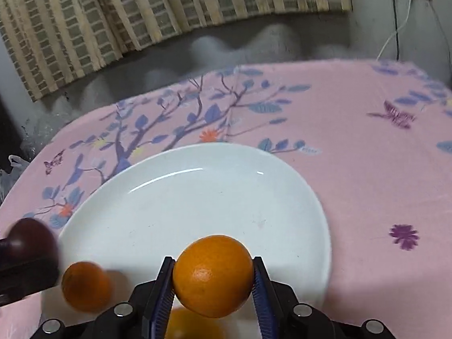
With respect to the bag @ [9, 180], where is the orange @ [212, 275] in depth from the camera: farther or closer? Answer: closer
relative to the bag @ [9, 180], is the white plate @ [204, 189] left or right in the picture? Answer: right
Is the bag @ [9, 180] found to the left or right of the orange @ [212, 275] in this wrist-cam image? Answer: left
